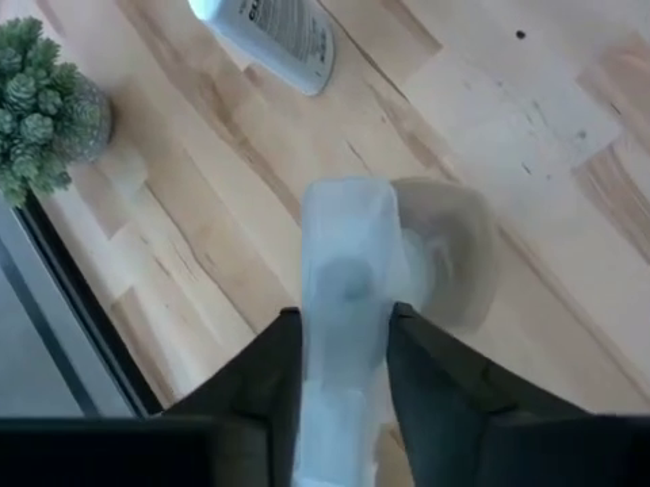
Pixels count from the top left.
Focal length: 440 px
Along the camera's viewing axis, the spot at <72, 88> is 36.2 cm out.
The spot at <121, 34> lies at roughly 43.5 cm from the camera.
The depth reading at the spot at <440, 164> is 33.8 cm.
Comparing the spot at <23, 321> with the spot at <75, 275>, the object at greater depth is the spot at <23, 321>.
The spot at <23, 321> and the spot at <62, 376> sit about 31.9 cm from each other.
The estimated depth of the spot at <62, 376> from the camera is 177.8 cm.
